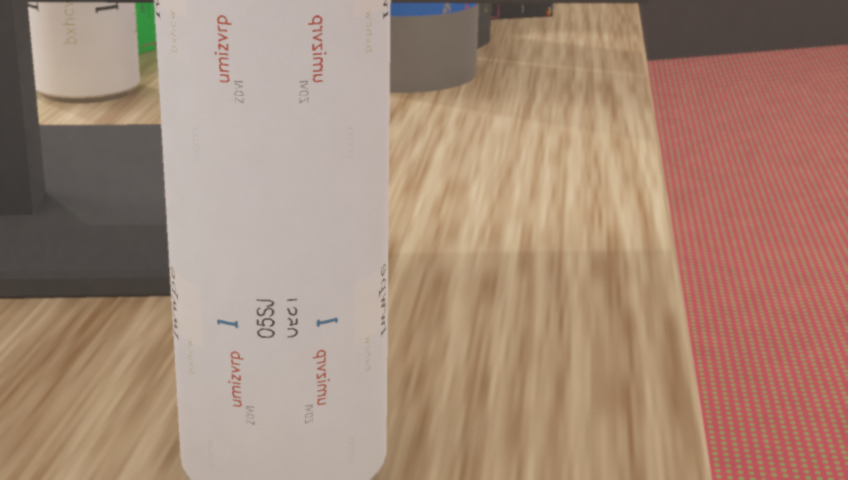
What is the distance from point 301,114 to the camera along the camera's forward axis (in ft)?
0.942

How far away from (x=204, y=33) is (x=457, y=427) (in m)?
0.141

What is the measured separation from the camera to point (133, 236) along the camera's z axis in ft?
1.542

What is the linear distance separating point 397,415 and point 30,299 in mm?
144

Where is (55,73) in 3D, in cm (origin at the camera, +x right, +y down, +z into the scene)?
(-18.0, -8.1, 65.0)

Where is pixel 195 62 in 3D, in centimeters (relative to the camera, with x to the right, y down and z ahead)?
(-4.9, -3.8, 28.6)

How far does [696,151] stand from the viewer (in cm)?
330.5

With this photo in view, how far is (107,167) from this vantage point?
53.9 centimetres

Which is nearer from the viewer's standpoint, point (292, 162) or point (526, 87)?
point (292, 162)

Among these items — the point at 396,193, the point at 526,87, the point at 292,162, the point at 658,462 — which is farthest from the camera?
the point at 526,87

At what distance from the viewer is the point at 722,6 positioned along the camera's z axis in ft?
13.700

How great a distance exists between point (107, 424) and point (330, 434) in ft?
0.265

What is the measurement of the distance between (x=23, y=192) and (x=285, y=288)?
0.714 feet

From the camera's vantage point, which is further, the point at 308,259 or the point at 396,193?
the point at 396,193

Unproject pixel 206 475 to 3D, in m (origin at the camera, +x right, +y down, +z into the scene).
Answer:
(-0.053, 0.058, 0.326)

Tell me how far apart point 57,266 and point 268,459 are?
158 millimetres

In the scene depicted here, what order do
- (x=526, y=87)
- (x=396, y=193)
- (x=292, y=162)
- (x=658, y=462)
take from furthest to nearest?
(x=526, y=87)
(x=396, y=193)
(x=658, y=462)
(x=292, y=162)

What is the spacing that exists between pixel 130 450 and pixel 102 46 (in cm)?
33.9

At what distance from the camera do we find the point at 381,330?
0.326 meters

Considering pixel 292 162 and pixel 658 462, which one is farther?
pixel 658 462

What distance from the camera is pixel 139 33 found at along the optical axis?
0.748 meters

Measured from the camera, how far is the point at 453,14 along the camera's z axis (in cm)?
68.4

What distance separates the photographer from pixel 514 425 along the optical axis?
1.217 ft
